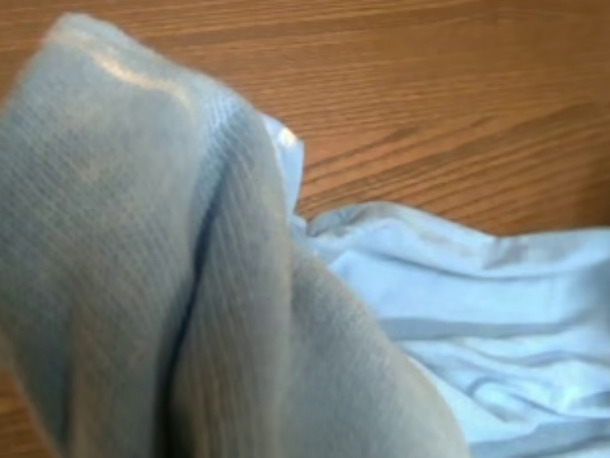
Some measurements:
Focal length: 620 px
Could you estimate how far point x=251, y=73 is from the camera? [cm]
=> About 43.2 centimeters
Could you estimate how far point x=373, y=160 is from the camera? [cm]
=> About 44.9 centimeters
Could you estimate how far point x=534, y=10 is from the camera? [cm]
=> About 52.6 centimeters
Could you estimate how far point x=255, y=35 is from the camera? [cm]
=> About 44.0 centimeters
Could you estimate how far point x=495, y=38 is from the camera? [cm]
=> About 50.6 centimeters
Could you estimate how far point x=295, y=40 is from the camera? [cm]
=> About 44.9 centimeters
